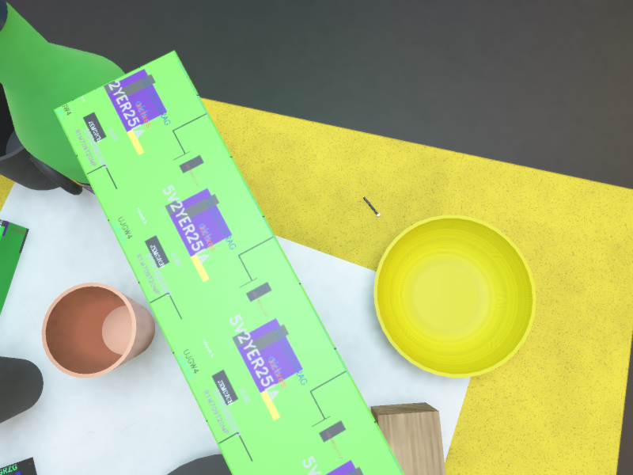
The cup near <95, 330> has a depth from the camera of 0.470 meters.
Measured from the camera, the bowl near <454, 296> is 0.488 meters away.
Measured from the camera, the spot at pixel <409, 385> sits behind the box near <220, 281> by 0.275 meters.
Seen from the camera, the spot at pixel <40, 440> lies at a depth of 0.468 meters.
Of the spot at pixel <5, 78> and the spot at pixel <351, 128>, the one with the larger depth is the spot at pixel <351, 128>.
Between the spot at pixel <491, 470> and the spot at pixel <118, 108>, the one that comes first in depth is the spot at pixel <118, 108>.
